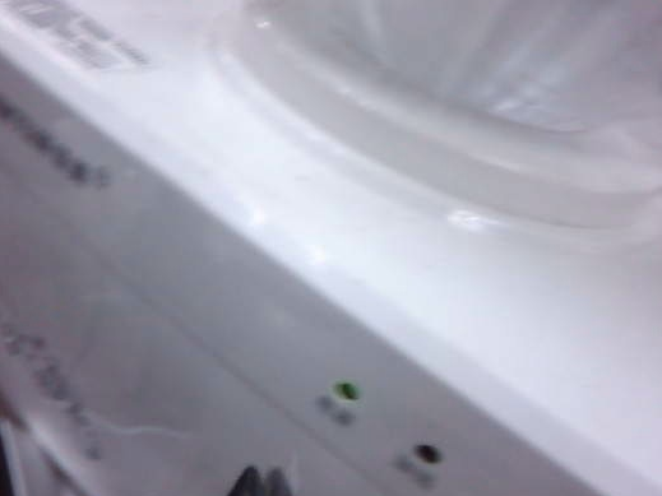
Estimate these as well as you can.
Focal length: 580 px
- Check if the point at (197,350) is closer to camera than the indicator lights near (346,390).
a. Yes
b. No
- b
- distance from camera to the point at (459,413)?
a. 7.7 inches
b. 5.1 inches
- b
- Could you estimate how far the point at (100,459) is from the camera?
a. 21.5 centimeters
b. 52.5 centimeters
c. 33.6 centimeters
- a
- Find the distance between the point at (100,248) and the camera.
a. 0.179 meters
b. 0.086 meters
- a
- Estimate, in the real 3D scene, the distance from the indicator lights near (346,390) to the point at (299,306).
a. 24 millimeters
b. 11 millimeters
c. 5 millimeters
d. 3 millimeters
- a
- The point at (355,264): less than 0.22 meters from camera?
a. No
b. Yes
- b
